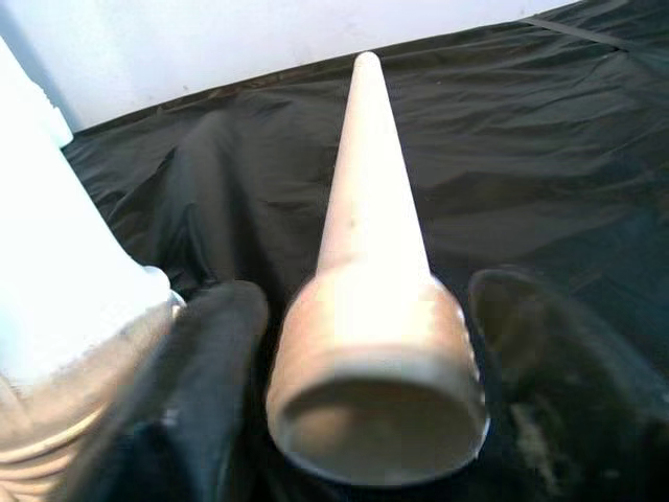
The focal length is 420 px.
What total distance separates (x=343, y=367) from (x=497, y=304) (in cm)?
3.6

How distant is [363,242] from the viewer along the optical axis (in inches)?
3.98

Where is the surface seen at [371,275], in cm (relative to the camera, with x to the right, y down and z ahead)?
(0.8, 0.6, 8.6)

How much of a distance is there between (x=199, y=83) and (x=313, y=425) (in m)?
0.536

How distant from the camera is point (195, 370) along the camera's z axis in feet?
0.212

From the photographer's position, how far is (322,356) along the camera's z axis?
2.87 inches

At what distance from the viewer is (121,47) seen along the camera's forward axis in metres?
0.488

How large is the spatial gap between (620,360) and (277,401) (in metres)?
0.056

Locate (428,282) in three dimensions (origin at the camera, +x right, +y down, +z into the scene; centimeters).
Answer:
(2.1, 0.8, 9.2)

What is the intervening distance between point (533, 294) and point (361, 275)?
0.034 meters

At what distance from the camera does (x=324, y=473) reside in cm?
8.7

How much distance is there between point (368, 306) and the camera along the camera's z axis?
79mm

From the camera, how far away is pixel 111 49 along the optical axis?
0.486 meters

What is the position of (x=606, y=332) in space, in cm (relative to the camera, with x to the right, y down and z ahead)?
(4.5, 1.4, 7.0)

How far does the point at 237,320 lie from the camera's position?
7.9 cm

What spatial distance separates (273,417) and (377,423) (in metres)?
0.019

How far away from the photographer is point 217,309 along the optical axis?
3.16 inches

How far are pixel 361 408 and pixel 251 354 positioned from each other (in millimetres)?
22
